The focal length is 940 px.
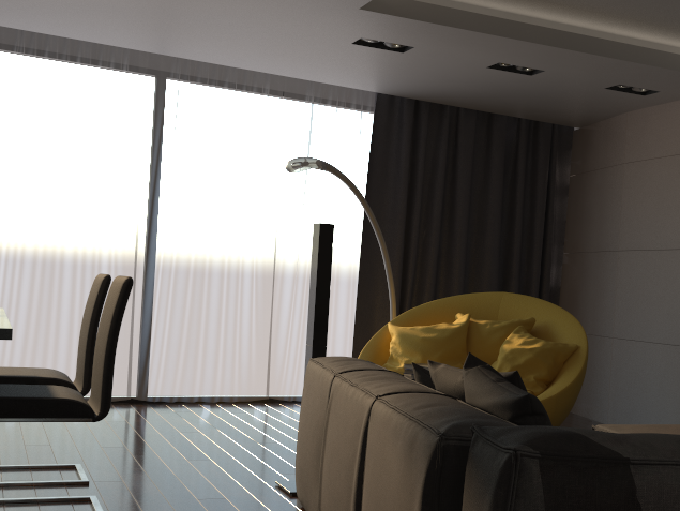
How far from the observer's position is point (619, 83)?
6.45m

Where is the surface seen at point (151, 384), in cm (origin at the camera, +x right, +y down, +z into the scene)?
(-141, 97, 717)

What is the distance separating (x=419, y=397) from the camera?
2.66 metres

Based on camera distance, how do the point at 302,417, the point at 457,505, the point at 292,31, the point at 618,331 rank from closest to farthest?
the point at 457,505 → the point at 302,417 → the point at 292,31 → the point at 618,331

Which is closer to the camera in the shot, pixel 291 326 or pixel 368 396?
pixel 368 396

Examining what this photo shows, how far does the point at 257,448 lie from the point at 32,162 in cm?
279

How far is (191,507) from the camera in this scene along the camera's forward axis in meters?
4.03

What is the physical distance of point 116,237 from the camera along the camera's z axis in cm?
709

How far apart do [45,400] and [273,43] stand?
323cm

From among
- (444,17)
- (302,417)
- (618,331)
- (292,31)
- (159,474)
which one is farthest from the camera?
(618,331)

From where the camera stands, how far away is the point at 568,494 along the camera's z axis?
1.84 metres

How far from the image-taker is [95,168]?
6.99 meters

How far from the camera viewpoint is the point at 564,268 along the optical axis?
835 centimetres

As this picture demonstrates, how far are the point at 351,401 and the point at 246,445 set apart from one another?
2.67m

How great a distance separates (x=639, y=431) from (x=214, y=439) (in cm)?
264

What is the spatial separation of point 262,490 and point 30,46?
3941 millimetres

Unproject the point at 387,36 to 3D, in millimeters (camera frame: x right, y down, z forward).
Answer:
(292, -1321, 5765)

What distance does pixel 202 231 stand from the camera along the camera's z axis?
7342 mm

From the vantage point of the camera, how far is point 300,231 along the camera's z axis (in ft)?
25.0

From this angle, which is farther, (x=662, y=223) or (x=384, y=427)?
(x=662, y=223)

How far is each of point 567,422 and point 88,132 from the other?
168 inches

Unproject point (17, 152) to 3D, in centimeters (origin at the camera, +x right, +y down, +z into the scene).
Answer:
(-224, -71, 681)

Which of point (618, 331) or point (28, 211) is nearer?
point (28, 211)
